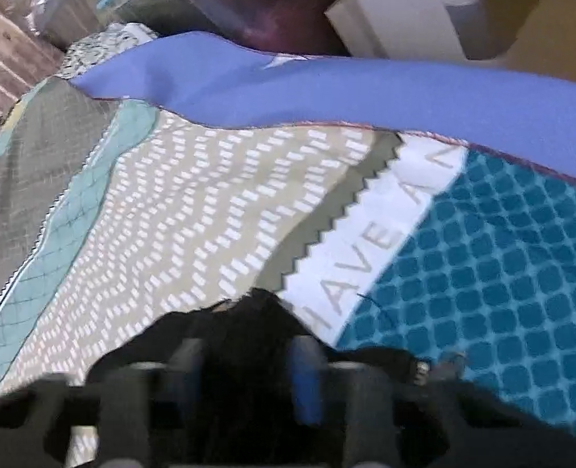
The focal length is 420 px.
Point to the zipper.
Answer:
(432, 370)

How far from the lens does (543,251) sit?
0.505 feet

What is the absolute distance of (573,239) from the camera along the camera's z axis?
0.490 ft

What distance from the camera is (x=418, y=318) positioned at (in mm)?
168

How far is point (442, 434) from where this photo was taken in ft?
0.211

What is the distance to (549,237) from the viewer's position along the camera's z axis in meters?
0.156

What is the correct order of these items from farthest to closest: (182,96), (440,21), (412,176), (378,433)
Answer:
(182,96)
(440,21)
(412,176)
(378,433)

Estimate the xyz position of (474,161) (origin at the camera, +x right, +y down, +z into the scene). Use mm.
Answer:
(95, -37, 199)

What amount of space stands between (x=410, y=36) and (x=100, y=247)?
32.7 cm

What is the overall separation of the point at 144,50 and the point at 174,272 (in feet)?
1.065

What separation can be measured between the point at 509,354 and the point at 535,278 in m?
0.033

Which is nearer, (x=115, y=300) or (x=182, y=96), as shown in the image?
(x=115, y=300)

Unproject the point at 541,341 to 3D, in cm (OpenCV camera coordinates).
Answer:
(9.6, 3.9, 13.5)

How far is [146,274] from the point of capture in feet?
0.945

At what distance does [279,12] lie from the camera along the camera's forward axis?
1.250 ft

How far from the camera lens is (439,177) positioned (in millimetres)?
204

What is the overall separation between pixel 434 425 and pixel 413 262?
12.2cm

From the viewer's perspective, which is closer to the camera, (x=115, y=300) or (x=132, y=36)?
(x=115, y=300)
